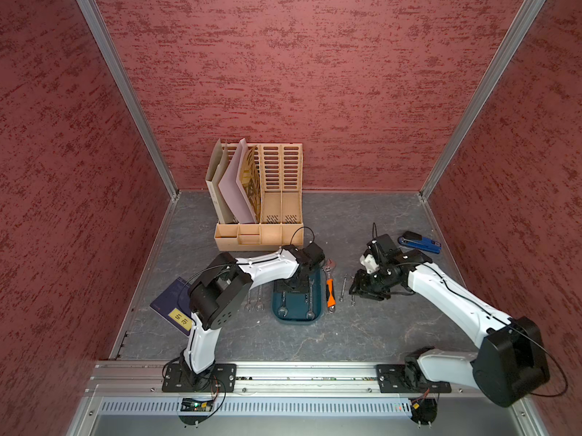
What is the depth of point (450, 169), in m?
1.094
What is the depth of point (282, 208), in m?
1.146
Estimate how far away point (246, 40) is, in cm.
78.0
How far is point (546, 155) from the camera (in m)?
0.690
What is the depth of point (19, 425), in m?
0.553
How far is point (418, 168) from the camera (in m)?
1.171
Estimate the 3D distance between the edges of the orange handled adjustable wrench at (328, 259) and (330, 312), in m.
0.193
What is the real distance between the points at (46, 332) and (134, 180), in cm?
53.0
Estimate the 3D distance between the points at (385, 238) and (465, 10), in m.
0.674
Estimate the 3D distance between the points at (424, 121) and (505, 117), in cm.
24.4
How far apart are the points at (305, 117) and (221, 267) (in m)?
0.677
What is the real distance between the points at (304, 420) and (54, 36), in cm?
114.5
